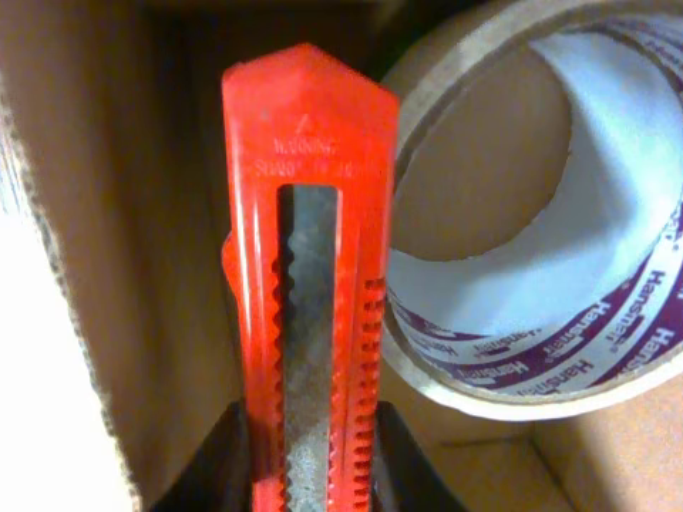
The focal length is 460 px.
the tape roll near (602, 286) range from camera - 5.2 inches
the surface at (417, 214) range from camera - 6.6 inches
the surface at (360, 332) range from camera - 2.9 inches
